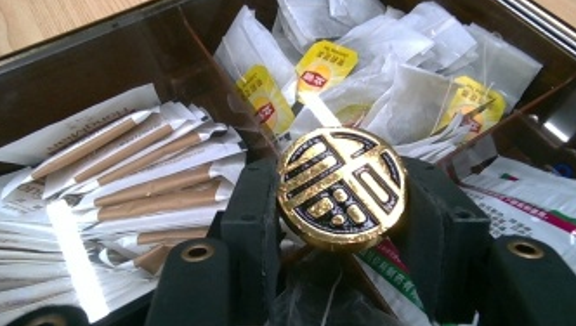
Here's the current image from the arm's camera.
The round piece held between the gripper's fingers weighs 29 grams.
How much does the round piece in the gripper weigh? 29 grams
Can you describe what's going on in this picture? A dark gripper holds a round, shiny piece with a raised character-like design above a divided box. The compartments hold tea bags with printed tags, a stack of slim paper packets and some other printed sachets. A wooden surface shows at the edges.
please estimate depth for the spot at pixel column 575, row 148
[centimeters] about 16 cm
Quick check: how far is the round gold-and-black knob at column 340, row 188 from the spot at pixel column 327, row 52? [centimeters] about 10 cm
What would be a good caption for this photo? A gripper holds a round ornamental piece over a compartment box of tea bags and packets.
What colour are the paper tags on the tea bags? Yellow with some red
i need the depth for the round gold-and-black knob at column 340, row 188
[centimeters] about 9 cm
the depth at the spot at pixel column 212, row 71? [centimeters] about 16 cm
